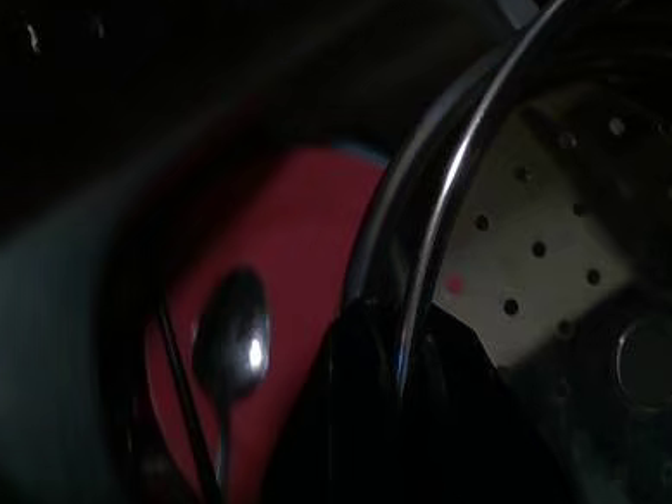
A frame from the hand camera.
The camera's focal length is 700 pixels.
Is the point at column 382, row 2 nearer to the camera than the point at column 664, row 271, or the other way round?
point at column 664, row 271
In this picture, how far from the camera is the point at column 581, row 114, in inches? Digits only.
7.2
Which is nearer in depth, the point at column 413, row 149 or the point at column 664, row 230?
point at column 413, row 149
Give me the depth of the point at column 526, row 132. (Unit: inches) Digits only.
7.0
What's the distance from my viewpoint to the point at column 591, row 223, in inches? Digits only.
7.4
